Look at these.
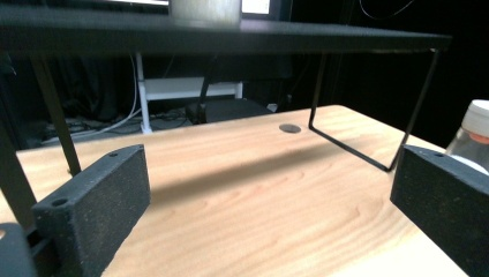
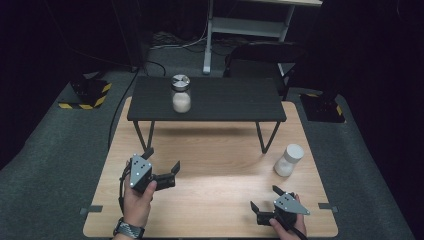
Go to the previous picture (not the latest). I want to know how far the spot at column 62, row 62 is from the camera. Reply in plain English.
About 1.69 m.

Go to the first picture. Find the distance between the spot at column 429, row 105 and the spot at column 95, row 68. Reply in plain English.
It comes to 2.04 m.

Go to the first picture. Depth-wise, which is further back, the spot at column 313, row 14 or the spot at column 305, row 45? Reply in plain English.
I'd go with the spot at column 313, row 14.

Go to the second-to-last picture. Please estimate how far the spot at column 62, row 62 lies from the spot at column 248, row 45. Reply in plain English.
About 2.01 m apart.

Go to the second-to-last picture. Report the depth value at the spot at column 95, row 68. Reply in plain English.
Around 1.77 m.

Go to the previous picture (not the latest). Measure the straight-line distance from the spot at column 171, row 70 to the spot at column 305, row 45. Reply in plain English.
About 2.03 m.

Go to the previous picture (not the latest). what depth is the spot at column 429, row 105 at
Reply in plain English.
1.15 m or so.

